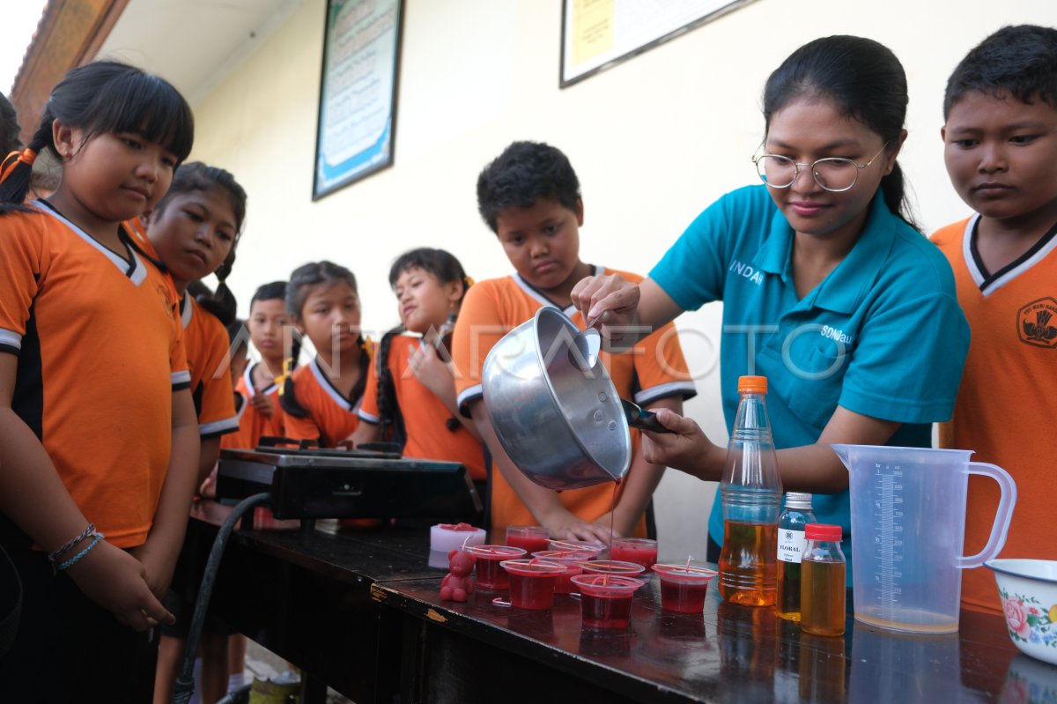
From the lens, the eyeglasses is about 1197 millimeters away.
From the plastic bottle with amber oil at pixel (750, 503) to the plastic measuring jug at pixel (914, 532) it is 175 millimeters.
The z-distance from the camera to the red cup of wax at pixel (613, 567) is 1089 millimeters.
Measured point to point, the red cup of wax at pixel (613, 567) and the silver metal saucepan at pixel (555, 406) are 195 millimeters apart.
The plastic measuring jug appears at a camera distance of 994 millimeters.
